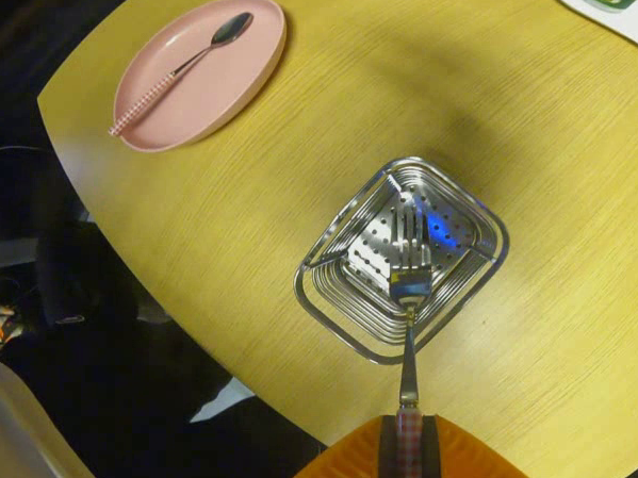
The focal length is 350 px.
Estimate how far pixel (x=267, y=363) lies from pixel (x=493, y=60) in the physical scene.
363 mm
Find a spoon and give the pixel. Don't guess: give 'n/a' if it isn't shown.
(x=181, y=69)
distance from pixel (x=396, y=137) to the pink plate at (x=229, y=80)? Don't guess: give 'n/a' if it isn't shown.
177 mm
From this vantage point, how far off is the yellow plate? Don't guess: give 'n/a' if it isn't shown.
n/a
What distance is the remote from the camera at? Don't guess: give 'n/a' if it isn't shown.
n/a
